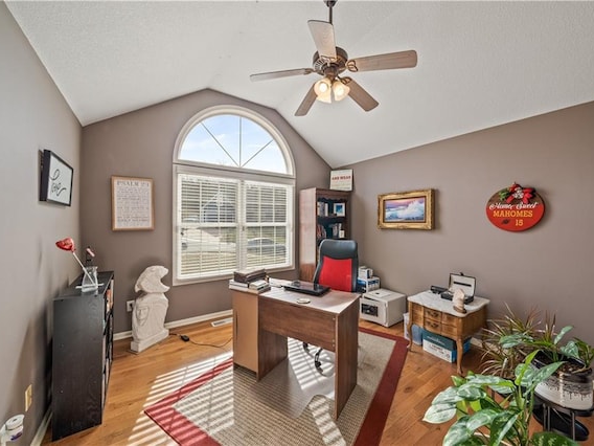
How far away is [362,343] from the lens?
283 centimetres

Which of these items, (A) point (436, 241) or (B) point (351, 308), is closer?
(B) point (351, 308)

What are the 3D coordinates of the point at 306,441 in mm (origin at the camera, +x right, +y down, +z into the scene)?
(66, 1349, 1609)

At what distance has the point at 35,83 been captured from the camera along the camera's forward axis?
159 cm

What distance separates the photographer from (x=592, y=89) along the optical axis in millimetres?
2000

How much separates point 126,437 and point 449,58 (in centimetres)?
367

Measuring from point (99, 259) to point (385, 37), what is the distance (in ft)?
11.6

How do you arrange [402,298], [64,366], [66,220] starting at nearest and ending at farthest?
1. [64,366]
2. [66,220]
3. [402,298]

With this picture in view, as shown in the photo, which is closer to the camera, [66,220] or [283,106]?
[66,220]

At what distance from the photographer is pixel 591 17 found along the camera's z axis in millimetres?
1612

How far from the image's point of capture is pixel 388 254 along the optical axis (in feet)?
12.4

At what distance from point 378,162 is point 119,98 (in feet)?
10.7

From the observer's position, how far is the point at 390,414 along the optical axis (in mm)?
1813

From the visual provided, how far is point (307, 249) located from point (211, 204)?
1.60m

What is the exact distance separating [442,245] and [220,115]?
134 inches

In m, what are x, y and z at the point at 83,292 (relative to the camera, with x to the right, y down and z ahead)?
(-1.45, 0.47, 1.83)

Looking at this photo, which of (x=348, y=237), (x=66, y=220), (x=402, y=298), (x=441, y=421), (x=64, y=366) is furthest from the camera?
(x=348, y=237)

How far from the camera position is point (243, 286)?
7.41ft

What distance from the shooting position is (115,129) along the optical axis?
2922 mm

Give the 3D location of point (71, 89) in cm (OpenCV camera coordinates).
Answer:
(-174, -103, 208)

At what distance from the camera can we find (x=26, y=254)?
4.93ft

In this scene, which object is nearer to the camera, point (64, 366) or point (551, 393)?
point (551, 393)

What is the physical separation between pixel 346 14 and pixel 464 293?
9.22ft
